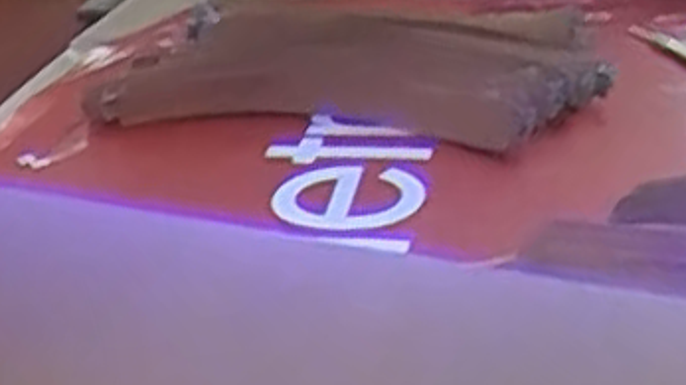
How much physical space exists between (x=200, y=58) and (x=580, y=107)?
176 mm

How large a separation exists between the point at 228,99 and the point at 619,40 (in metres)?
0.187

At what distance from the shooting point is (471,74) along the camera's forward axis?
513mm

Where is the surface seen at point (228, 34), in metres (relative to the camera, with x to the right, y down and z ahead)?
(-0.054, -0.075, 0.575)

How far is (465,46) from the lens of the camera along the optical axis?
544 mm

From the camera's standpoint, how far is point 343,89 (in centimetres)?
52.9

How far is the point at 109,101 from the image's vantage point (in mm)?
512

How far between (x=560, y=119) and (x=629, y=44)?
9.7cm

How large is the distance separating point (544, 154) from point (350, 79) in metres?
0.108

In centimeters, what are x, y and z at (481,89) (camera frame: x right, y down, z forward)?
(5.6, -4.1, 49.7)

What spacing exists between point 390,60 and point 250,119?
2.82 inches

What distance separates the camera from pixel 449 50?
0.548 m

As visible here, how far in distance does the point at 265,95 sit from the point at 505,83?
0.105 m

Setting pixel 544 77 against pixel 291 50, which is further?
pixel 291 50

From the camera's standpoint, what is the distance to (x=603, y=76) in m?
0.506

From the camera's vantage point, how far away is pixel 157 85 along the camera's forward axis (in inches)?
21.45

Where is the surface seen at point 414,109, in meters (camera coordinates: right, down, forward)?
(0.029, -0.034, 0.506)

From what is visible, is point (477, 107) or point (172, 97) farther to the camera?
point (172, 97)

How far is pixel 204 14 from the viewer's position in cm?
57.5

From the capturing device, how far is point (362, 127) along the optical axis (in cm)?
49.6

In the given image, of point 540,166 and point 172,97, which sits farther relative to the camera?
point 172,97
